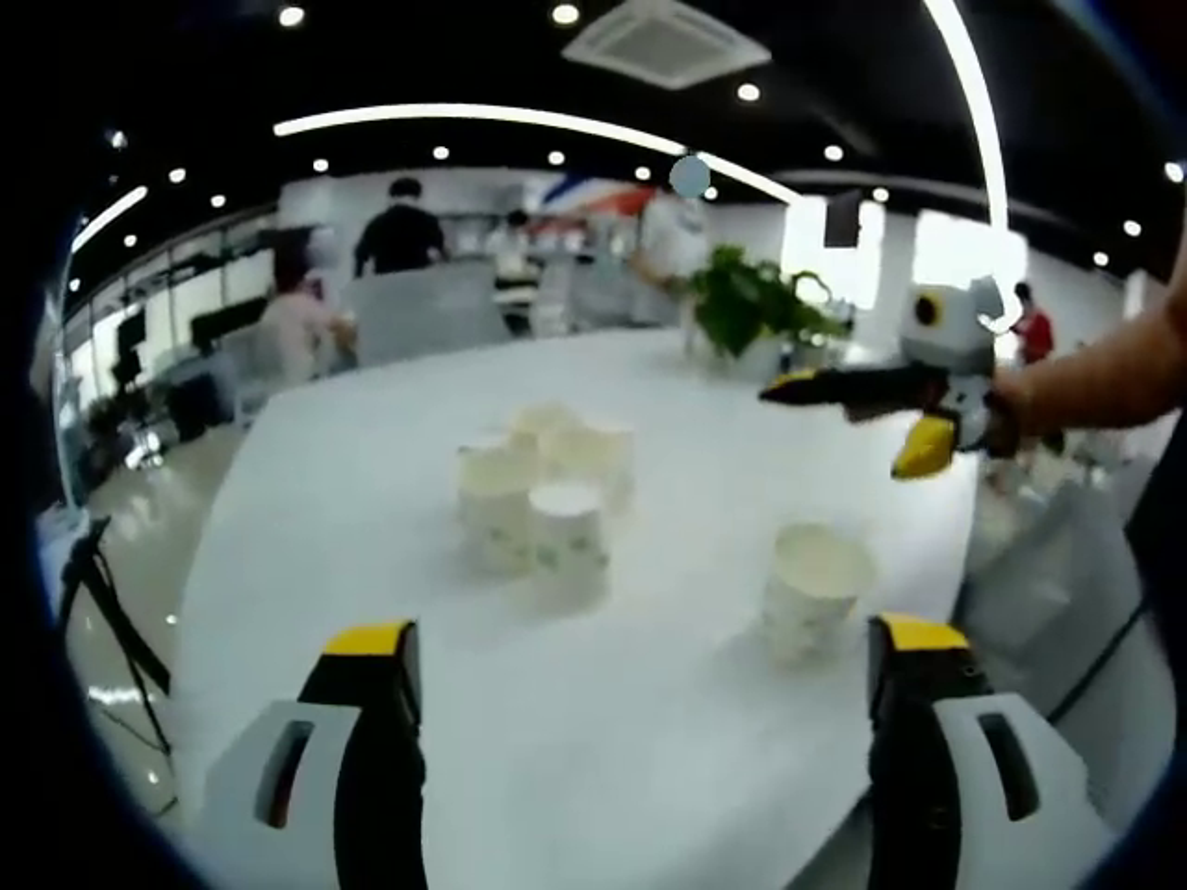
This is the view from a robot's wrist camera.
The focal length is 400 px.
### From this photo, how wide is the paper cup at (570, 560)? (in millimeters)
48

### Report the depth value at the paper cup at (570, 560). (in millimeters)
255

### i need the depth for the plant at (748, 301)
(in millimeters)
748

